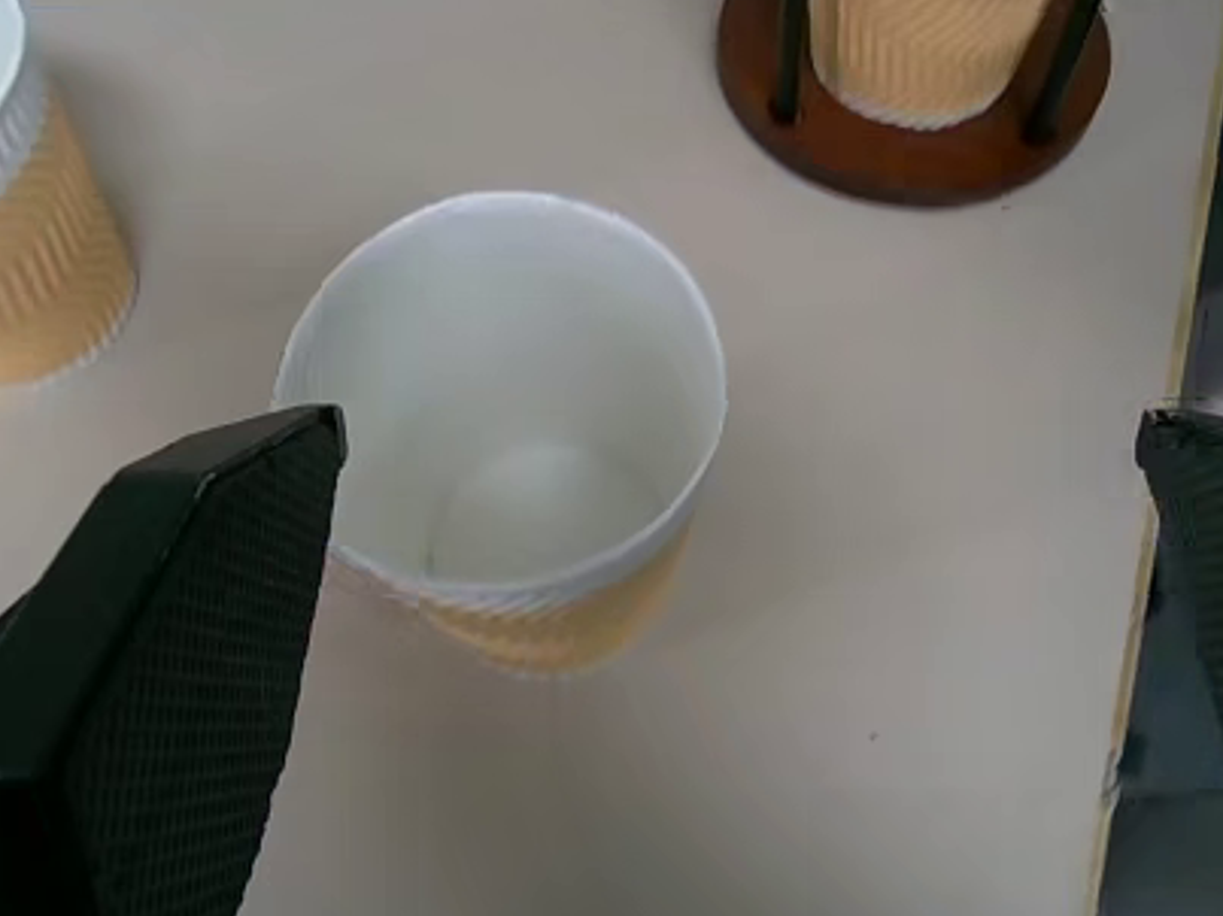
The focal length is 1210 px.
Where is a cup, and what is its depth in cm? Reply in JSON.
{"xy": [514, 350], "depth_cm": 24.1}
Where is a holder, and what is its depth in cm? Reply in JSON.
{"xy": [966, 162], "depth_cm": 30.8}
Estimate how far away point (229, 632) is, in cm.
7.8
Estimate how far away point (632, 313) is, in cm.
22.4
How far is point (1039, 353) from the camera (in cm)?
29.0
